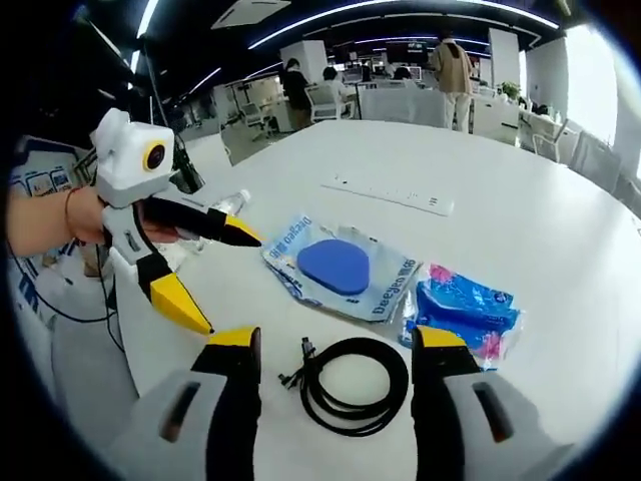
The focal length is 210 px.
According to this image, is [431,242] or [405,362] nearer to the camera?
[405,362]

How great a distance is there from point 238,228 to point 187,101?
18.351ft

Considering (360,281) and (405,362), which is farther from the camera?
(360,281)

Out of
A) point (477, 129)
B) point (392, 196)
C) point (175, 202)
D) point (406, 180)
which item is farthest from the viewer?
point (477, 129)

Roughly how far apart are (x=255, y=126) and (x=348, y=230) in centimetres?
478.5

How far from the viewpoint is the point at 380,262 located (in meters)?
0.28

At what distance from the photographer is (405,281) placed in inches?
9.26

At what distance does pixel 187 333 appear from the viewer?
23.7cm

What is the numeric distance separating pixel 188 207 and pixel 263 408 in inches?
8.95

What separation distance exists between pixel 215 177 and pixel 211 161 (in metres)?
1.40

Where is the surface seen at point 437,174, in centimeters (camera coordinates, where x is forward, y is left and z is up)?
(44.4, -24.9, 14.0)

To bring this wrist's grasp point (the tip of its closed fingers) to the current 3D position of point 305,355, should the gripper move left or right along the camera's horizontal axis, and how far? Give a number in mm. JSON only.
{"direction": "left", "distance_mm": 38}

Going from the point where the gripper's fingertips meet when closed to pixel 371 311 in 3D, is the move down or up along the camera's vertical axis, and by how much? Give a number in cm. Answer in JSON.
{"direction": "down", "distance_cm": 3.2}

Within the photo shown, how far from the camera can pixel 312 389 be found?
0.550ft

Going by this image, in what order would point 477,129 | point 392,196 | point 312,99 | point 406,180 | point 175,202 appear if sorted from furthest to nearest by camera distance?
point 312,99 > point 477,129 > point 406,180 > point 392,196 > point 175,202

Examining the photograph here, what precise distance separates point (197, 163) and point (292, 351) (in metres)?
2.04

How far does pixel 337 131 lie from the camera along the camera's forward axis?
82.4 centimetres

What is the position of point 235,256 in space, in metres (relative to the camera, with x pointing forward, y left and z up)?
(0.349, 0.173, -0.040)

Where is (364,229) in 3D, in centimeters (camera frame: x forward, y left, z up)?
(34.5, -5.2, 0.6)

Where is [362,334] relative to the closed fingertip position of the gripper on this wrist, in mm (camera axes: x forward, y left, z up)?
(90, -22, -58)

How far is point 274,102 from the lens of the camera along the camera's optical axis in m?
3.67

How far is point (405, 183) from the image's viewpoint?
0.43 meters

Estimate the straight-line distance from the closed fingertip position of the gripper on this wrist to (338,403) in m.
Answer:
0.11

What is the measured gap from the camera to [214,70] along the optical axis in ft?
11.13

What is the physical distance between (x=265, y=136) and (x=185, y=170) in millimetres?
4075

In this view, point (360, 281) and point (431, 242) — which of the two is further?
point (431, 242)

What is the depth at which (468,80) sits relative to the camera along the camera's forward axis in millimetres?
1519
